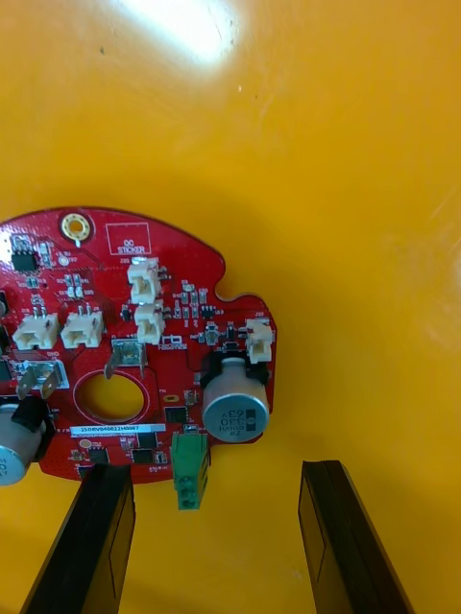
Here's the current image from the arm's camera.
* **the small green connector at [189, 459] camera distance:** 0.108m
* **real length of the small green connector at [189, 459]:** 0.021m
